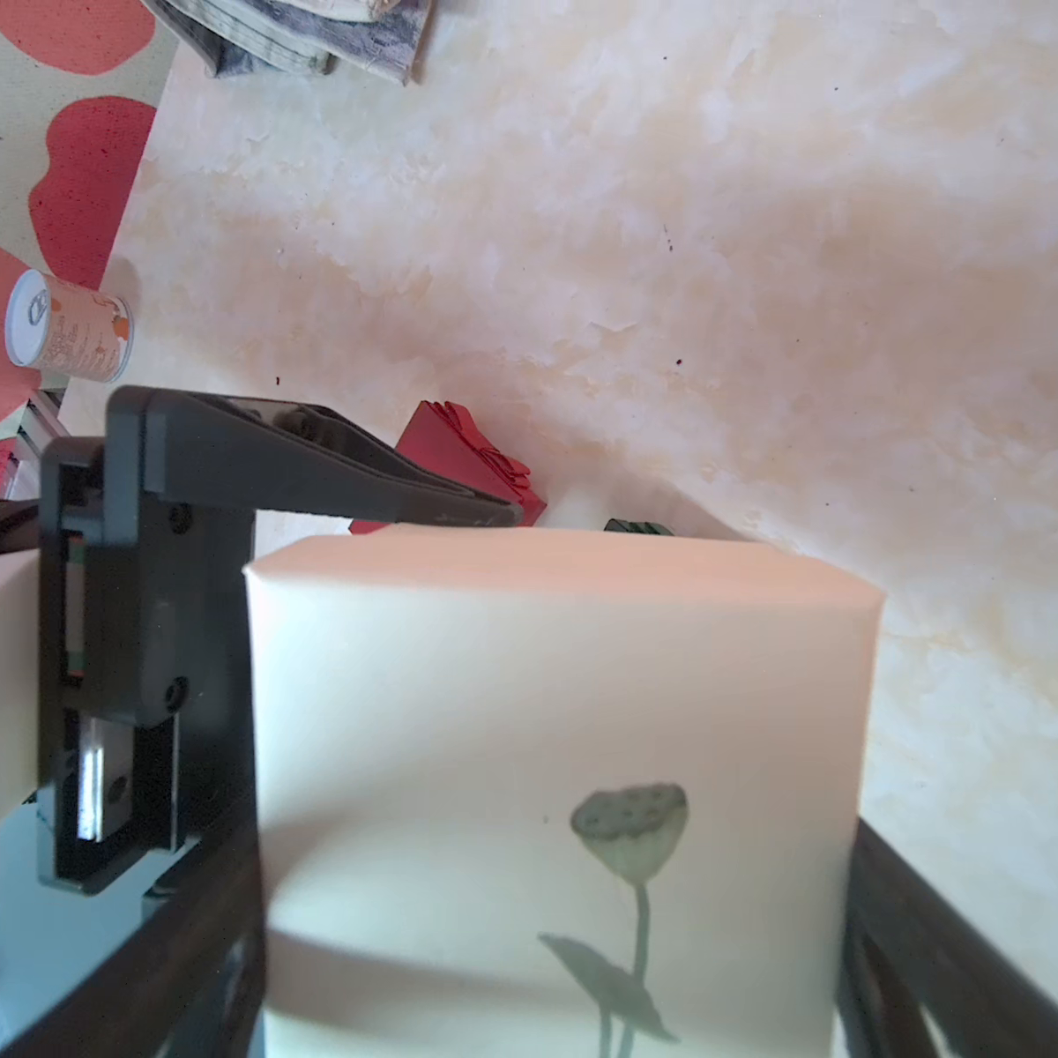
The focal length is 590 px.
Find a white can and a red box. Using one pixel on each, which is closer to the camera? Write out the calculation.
White can: pixel (69, 324), depth ≈ 48.1 cm
Red box: pixel (445, 443), depth ≈ 30.6 cm
Compare the depths: 30.6 < 48.1
Closer: red box
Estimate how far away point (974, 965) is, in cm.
6.6
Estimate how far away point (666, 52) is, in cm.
30.2
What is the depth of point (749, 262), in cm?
27.6
